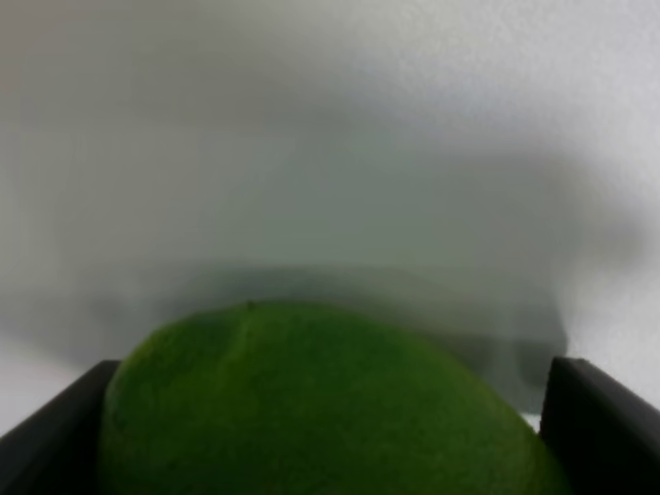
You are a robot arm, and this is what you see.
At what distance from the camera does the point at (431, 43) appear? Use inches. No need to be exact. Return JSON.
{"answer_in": 4}
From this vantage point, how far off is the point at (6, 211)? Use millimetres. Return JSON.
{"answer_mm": 123}
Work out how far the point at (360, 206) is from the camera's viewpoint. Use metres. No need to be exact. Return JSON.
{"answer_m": 0.12}
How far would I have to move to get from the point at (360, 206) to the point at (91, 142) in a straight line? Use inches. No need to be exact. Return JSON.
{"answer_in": 2}
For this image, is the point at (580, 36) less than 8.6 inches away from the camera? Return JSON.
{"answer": true}
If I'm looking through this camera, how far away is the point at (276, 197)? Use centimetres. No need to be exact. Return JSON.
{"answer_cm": 12}
